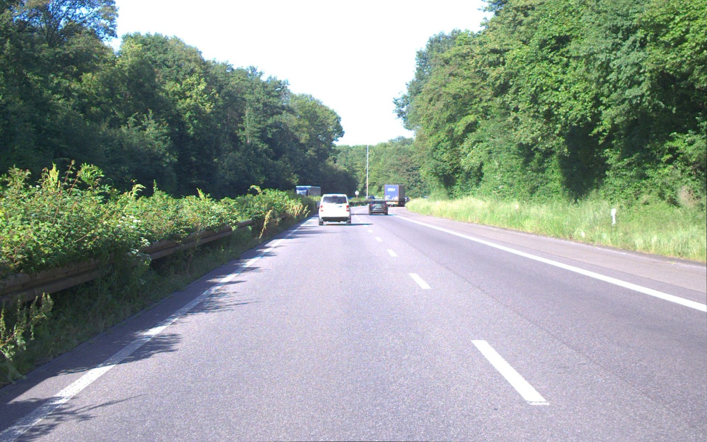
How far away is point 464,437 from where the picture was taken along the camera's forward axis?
7959 millimetres

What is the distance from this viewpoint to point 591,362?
1153 cm

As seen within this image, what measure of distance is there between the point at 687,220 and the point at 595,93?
1324cm

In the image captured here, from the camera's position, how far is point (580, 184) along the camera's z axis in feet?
216

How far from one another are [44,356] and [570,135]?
165 feet

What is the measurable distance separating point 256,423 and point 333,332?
18.2ft

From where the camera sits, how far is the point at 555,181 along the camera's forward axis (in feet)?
238

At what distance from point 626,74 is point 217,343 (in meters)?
31.5

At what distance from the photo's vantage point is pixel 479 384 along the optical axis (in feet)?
33.4

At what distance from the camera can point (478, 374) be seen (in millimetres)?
10708

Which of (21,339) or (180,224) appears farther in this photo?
(180,224)

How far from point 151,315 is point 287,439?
8.24 meters

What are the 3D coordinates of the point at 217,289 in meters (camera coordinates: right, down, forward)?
(-2.12, 1.16, 20.05)

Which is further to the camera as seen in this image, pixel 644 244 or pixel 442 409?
pixel 644 244

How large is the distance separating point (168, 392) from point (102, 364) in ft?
5.45

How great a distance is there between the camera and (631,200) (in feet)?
161

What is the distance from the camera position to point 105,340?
1297cm

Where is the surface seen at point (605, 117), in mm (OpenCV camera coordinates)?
(10347, -3995, 51285)

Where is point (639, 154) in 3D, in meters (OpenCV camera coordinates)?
(11.32, -2.42, 49.46)

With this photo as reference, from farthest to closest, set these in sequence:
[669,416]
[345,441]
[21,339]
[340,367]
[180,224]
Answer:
[180,224] > [340,367] > [21,339] > [669,416] > [345,441]

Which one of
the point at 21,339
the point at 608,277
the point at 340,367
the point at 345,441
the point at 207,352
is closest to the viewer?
the point at 345,441

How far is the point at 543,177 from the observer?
75.9 meters

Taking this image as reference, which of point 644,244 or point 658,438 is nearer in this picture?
point 658,438
